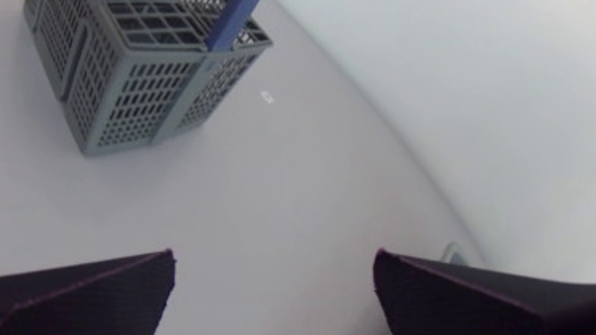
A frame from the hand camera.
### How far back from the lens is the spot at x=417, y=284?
The camera is 8.2 cm from the spot at x=417, y=284.

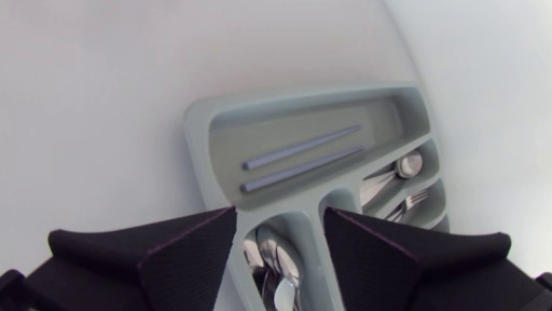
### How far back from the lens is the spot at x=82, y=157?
The camera is 13.0 cm from the spot at x=82, y=157.

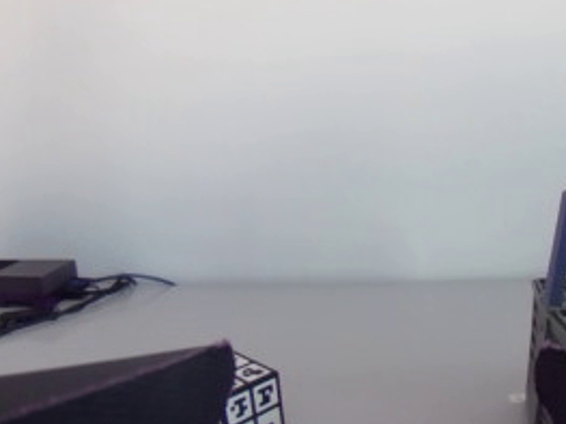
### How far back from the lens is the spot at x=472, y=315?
The camera is 61.9 cm from the spot at x=472, y=315.

